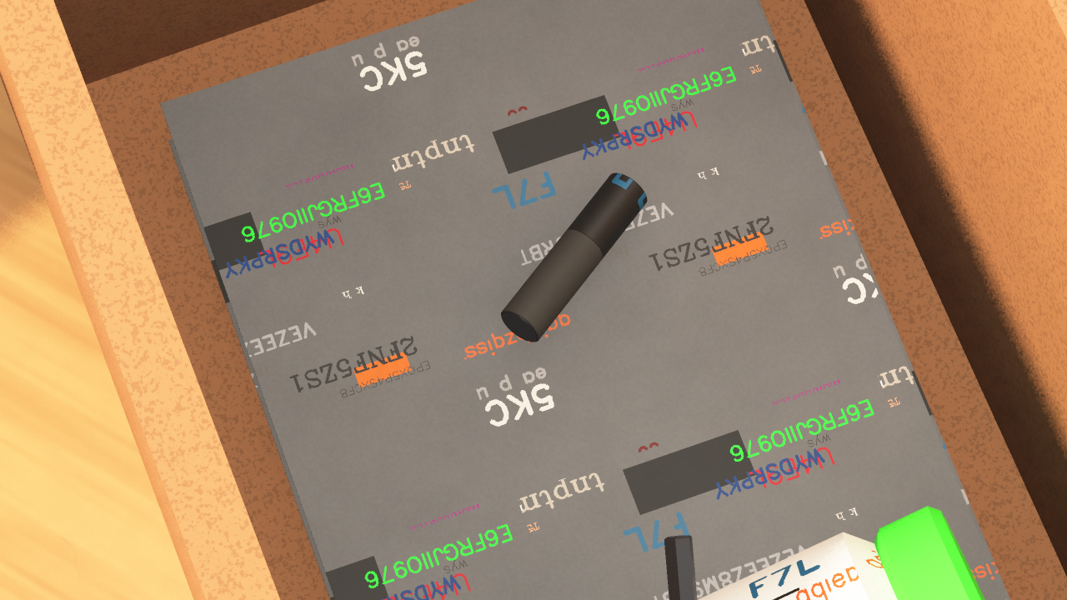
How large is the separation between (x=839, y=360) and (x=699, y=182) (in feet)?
0.17

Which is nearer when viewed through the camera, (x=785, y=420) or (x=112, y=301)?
(x=112, y=301)

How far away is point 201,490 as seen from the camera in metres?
0.62

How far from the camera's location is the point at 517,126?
0.80 metres

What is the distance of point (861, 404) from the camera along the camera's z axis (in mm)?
775

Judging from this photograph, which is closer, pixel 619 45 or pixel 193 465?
pixel 193 465

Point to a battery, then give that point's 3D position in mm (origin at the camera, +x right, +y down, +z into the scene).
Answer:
[573, 257], at (9, -9, 771)

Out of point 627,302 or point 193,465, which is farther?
point 627,302

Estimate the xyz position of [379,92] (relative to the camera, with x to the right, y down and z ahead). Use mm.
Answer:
(-36, -48, 798)

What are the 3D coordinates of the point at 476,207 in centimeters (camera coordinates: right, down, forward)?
(-1.3, -2.1, 78.9)

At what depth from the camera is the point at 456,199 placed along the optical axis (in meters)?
0.79

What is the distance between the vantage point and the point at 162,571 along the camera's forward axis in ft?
2.58

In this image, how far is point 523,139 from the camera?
795 millimetres

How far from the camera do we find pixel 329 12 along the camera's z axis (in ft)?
2.73

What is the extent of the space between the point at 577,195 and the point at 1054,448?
12.4 cm

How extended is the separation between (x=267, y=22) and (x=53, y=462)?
0.12 metres

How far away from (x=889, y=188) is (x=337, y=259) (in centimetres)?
13.5

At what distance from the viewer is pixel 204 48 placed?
0.83 metres
